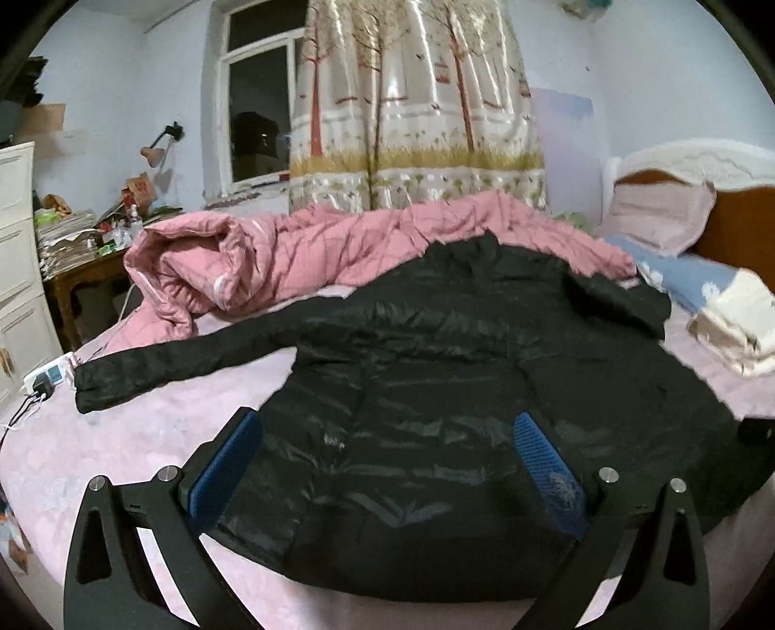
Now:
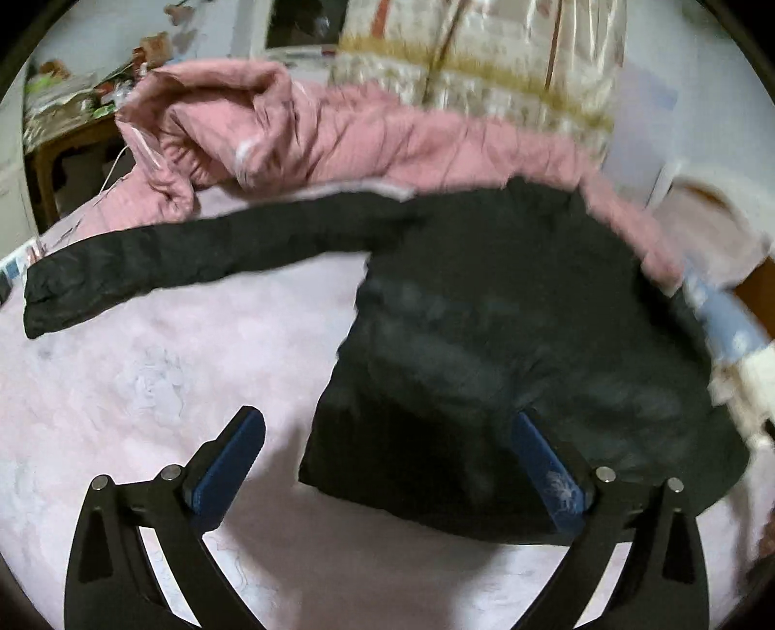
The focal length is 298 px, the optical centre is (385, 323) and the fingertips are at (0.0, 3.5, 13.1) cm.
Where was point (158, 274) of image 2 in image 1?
[171, 371]
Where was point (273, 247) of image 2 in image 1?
[241, 346]
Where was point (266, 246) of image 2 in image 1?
[237, 347]
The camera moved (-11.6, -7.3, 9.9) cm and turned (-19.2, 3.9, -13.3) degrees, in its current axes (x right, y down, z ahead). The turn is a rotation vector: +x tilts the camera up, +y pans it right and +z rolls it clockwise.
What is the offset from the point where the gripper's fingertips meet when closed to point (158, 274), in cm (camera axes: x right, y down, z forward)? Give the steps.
Match in image 1: (171, 371)
Lens distortion: too large to triangulate
Depth by eye ~ 23.2 cm
Right of the camera ~ -22.8 cm
Down from the camera ~ -5.0 cm
Offset = (right, down, depth) - fingertips = (-22.8, -5.0, 23.2) - (0.0, 3.5, 13.1) = (-22.8, -8.5, 10.1) cm
Between the fingers? no
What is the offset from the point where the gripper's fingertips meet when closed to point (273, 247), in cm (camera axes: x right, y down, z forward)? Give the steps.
Match in image 1: (241, 346)
Lens distortion: too large to triangulate
Depth by eye ~ 27.0 cm
Right of the camera ~ -11.0 cm
Down from the camera ~ -7.4 cm
Offset = (right, down, depth) - fingertips = (-11.0, -7.4, 27.0) - (0.0, 3.5, 13.1) = (-11.0, -10.9, 13.9) cm
Between the fingers? no
